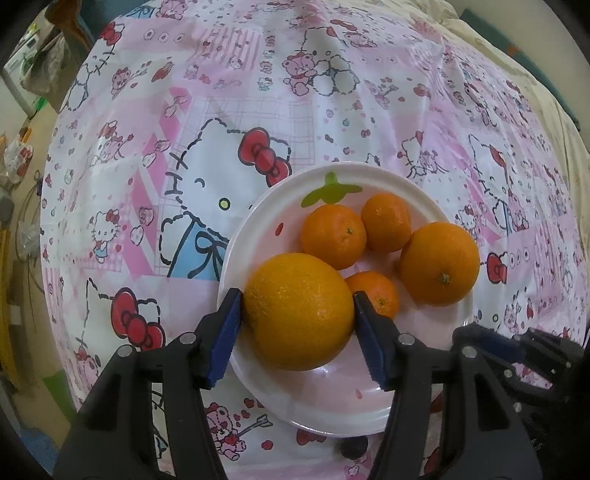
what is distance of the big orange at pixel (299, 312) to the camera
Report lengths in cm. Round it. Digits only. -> 9
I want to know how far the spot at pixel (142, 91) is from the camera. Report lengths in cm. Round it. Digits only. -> 16
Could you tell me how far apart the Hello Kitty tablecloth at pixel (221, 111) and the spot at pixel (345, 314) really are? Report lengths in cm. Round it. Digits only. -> 19
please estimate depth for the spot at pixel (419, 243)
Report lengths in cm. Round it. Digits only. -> 14
